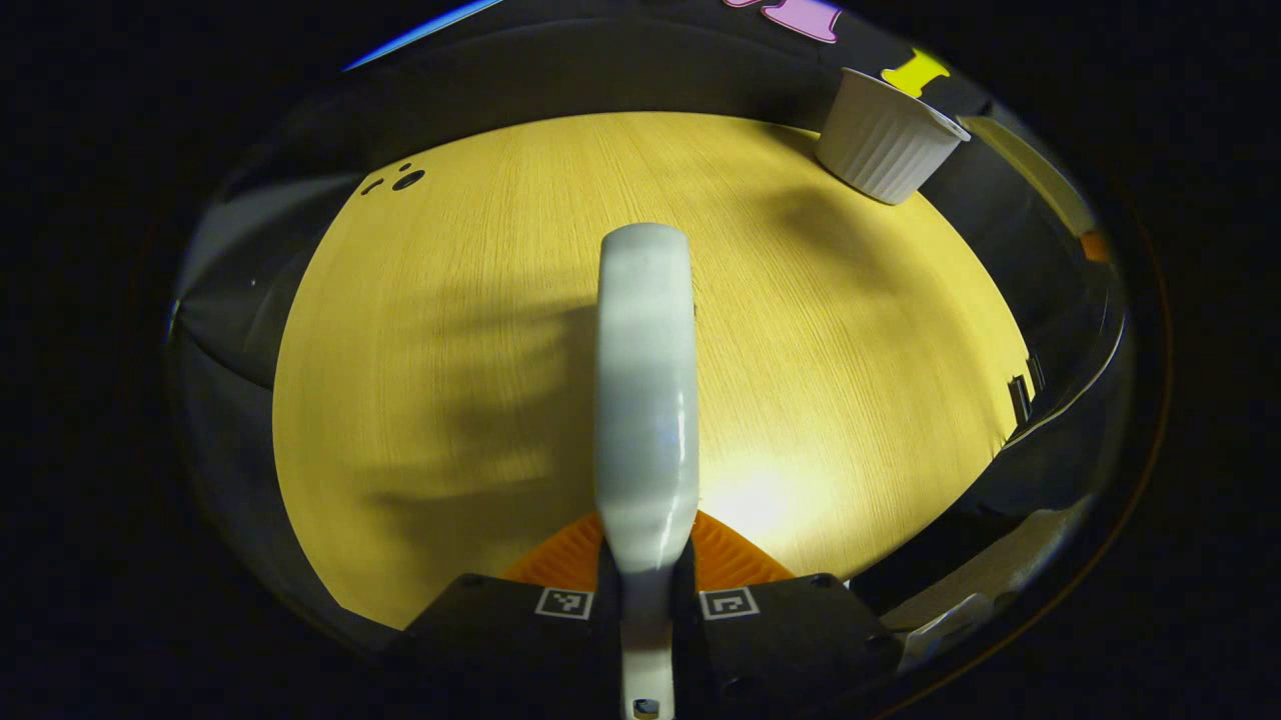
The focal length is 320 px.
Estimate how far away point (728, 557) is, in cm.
9.6
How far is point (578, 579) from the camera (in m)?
0.084
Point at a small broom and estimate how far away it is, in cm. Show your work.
Pixel: (646, 390)
Endpoints: (595, 471), (699, 471)
Apparent size = 699 - 595 = 104 px
Actual size: about 3.6 cm
Distance from the camera = focal length * actual size / apparent size = 320 * 3.6 / 104 = 11.1 cm
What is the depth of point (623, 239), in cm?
12.7
